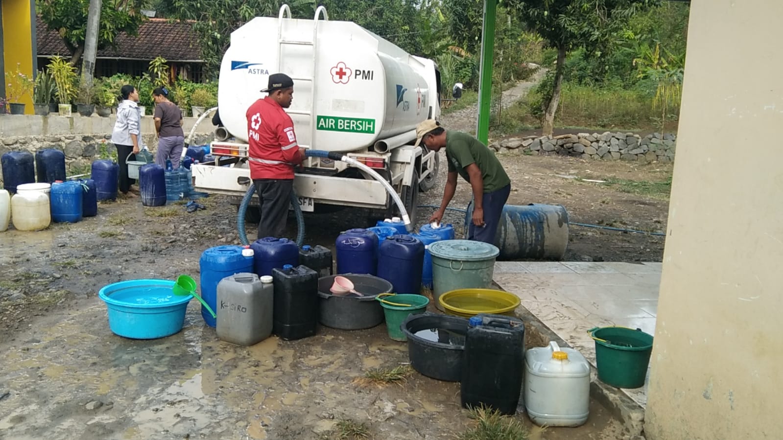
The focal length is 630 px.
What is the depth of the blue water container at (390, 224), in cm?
663.3
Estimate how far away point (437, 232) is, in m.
6.28
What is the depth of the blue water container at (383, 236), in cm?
630.5
